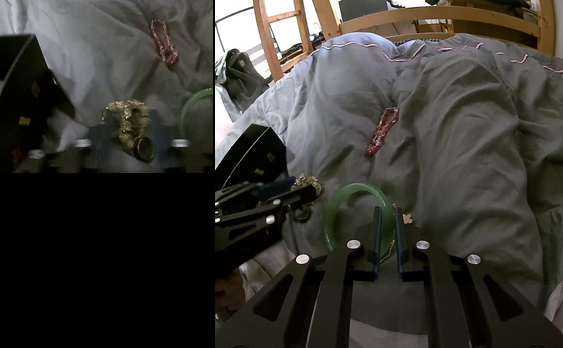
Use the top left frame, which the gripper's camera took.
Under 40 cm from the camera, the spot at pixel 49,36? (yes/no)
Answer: Yes.
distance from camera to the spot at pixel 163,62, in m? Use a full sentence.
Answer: Looking through the camera, the spot at pixel 163,62 is about 0.158 m away.
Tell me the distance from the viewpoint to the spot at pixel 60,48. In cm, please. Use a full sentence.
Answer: From the viewpoint of this photo, the spot at pixel 60,48 is 16.2 cm away.
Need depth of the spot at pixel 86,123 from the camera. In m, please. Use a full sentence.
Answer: The spot at pixel 86,123 is at a depth of 0.123 m.
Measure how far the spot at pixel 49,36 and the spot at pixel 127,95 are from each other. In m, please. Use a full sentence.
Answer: Measured in 3D, the distance from the spot at pixel 49,36 to the spot at pixel 127,95 is 0.120 m.
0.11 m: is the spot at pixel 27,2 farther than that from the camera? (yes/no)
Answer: Yes.
